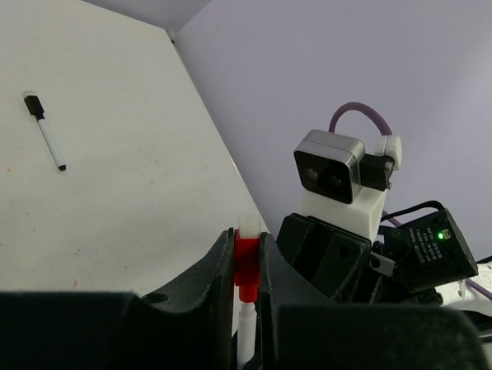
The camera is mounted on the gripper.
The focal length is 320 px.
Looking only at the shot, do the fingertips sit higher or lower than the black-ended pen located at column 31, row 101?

lower

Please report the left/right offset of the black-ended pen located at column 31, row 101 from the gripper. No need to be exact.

30 centimetres left

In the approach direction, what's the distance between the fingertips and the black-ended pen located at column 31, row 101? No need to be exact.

approx. 28 centimetres

